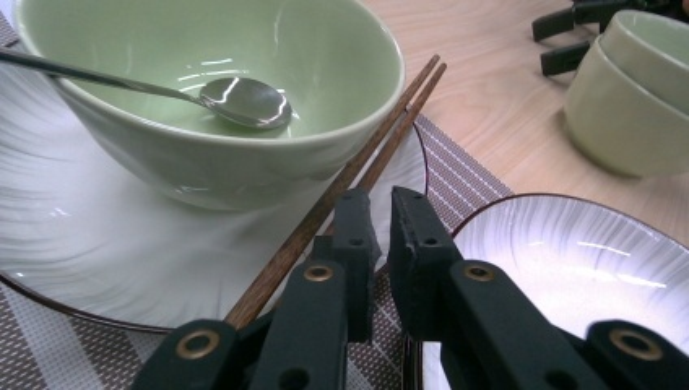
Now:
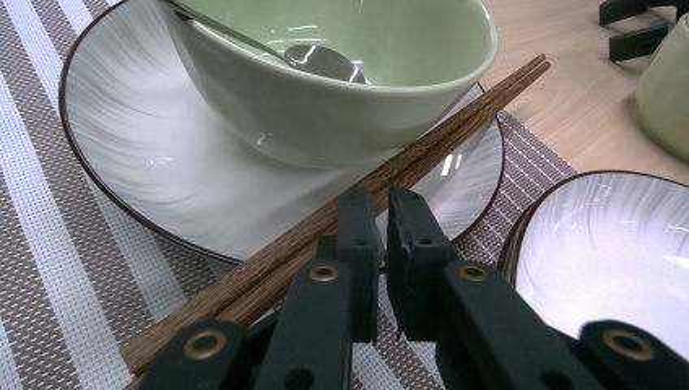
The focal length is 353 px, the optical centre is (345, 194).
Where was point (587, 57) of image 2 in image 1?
[522, 73]
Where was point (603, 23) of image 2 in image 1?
[537, 39]
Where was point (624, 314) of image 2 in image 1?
hidden
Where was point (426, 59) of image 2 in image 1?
[348, 90]
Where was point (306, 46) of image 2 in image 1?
[226, 79]
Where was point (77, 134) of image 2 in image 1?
out of view
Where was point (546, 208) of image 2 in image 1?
[465, 237]
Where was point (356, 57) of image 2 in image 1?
[281, 87]
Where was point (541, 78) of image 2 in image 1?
[478, 96]
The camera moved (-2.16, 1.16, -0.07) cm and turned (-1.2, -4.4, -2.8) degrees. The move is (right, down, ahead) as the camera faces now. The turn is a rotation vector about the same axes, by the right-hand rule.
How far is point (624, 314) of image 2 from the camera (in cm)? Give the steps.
In image 1: hidden, so can't triangulate
Depth ~ 15.0 cm
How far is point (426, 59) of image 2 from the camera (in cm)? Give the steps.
In image 1: (348, 90)
Lens distortion: small
Without the rotation = (348, 90) rotated by (1.2, 4.4, 2.8) degrees = (381, 82)
Disparity in x = 381 - 426 = -45 px
Pixels from centre = 381 - 345 = 36 px
Depth = (focal length * move right - pixels from centre * move ahead) / disparity = (353 * (-2.16) - 36 * (-0.07)) / (-45) = (-762.48 - (-2.52)) / (-45) = -759.96 / (-45) = 16.9 cm
